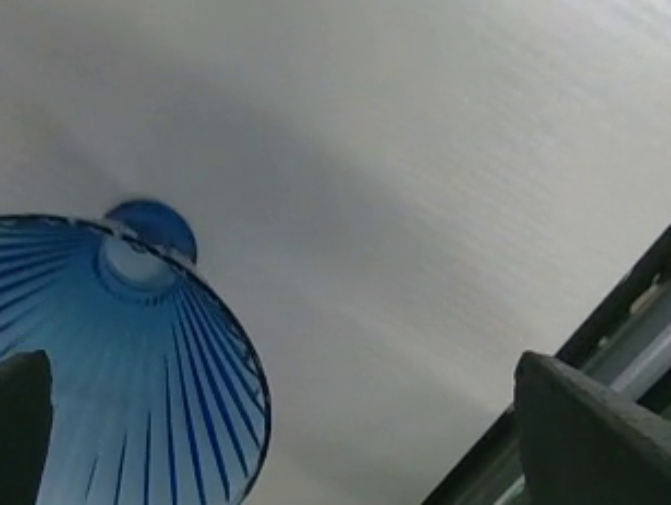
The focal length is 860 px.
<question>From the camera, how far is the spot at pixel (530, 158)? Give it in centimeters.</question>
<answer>24</answer>
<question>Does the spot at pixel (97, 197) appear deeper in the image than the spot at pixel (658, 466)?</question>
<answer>Yes</answer>
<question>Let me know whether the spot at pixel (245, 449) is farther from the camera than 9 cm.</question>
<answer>Yes</answer>
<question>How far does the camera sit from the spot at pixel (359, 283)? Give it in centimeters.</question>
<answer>26</answer>
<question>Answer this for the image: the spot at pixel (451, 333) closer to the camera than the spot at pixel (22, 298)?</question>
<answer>No</answer>
